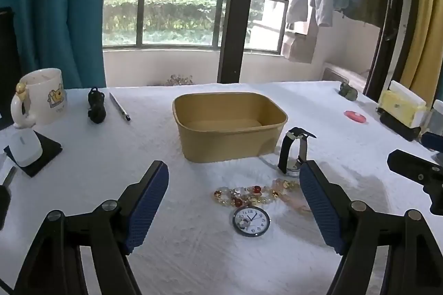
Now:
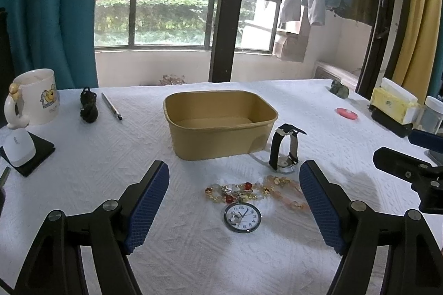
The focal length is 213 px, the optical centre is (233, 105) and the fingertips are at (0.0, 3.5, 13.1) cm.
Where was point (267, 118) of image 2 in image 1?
[276, 121]
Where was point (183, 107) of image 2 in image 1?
[192, 109]
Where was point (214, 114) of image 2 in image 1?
[224, 116]
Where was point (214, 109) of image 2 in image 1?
[223, 111]
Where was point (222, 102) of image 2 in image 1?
[232, 103]
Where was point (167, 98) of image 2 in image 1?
[176, 100]
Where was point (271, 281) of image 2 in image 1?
[279, 286]
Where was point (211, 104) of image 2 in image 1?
[220, 105]
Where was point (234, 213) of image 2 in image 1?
[243, 216]
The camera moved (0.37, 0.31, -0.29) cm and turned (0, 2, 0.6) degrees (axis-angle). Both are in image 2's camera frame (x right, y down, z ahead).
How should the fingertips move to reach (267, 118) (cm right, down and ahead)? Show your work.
In image 1: (276, 121)
Lens distortion: small
Corrected for the turn = (276, 121) rotated by (0, -2, -0.6) degrees = (268, 120)
Parallax in y = 120 - 118 = 2 px, too small to triangulate
Depth ≈ 34.0 cm
Right of the camera = (x - centre x) · depth / focal length = (267 - 233) · 34.0 / 213 = 5.4 cm
Down from the camera = (y - centre y) · depth / focal length = (118 - 105) · 34.0 / 213 = 2.1 cm
Offset = (right, down, depth) - fingertips = (5.4, 2.1, 34.0) - (0.0, 3.5, 13.1) = (5.4, -1.4, 20.9) cm
Between the fingers? no
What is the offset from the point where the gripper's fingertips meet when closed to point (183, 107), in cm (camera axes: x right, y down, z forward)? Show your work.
In image 1: (192, 109)
Lens distortion: small
Corrected for the turn = (192, 109) rotated by (0, -2, -0.6) degrees = (184, 110)
Parallax in y = 110 - 107 = 3 px, too small to triangulate
Depth ≈ 35.1 cm
Right of the camera = (x - centre x) · depth / focal length = (183 - 233) · 35.1 / 213 = -8.2 cm
Down from the camera = (y - centre y) · depth / focal length = (107 - 105) · 35.1 / 213 = 0.3 cm
Offset = (right, down, depth) - fingertips = (-8.2, 0.3, 35.1) - (0.0, 3.5, 13.1) = (-8.2, -3.2, 22.0) cm
Between the fingers? no
